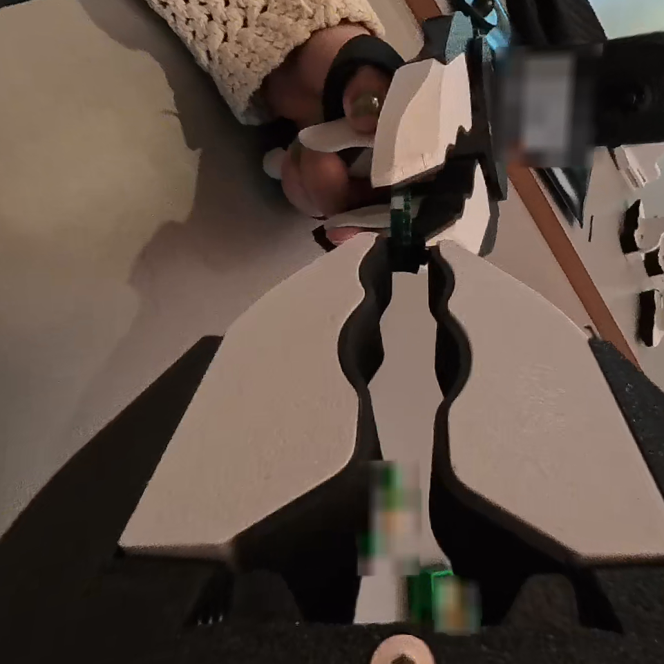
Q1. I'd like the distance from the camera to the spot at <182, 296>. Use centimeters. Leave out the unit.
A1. 24

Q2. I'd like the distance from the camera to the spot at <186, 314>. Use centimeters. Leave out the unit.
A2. 24

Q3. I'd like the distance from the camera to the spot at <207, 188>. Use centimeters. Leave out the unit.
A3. 25

